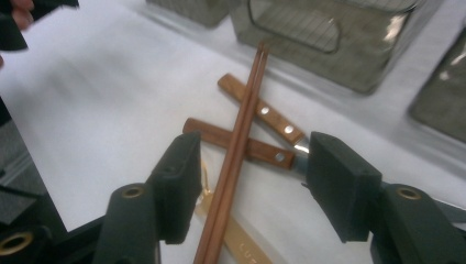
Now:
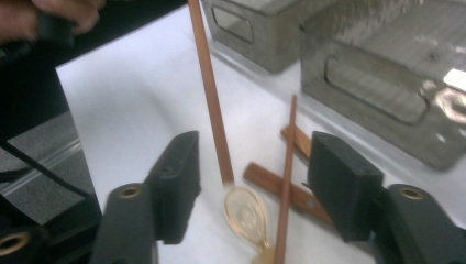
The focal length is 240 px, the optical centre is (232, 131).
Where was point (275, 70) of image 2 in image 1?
[211, 24]
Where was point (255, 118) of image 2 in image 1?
[194, 75]
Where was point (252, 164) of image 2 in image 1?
[192, 120]
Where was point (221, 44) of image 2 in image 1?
[155, 6]
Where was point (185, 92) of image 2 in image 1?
[122, 62]
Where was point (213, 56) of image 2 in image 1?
[149, 20]
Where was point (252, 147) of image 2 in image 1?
[192, 104]
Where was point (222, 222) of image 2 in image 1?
hidden
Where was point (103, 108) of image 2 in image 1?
[39, 92]
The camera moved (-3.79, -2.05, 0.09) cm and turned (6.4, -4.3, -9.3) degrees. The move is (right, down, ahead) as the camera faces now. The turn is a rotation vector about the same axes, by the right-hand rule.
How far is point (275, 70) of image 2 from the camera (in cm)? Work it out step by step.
Match in image 1: (211, 24)
Lens distortion: small
Without the rotation = (211, 24) rotated by (-6.4, 4.3, 9.3) degrees = (244, 54)
Parallax in x = 244 - 275 = -31 px
Pixels from centre = 244 - 232 = 12 px
Depth = (focal length · move right - pixels from centre · move ahead) / parallax = (240 · (-3.79) - 12 · 0.09) / (-31) = (-909.6 - 1.08) / (-31) = -910.68 / (-31) = 29.4 cm
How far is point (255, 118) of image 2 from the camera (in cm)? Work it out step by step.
Match in image 1: (194, 75)
Lens distortion: small
Without the rotation = (194, 75) rotated by (-6.4, 4.3, 9.3) degrees = (220, 99)
Parallax in x = 220 - 255 = -35 px
Pixels from centre = 220 - 232 = -12 px
Depth = (focal length · move right - pixels from centre · move ahead) / parallax = (240 · (-3.79) - (-12) · 0.09) / (-35) = (-909.6 - (-1.08)) / (-35) = -908.52 / (-35) = 26.0 cm
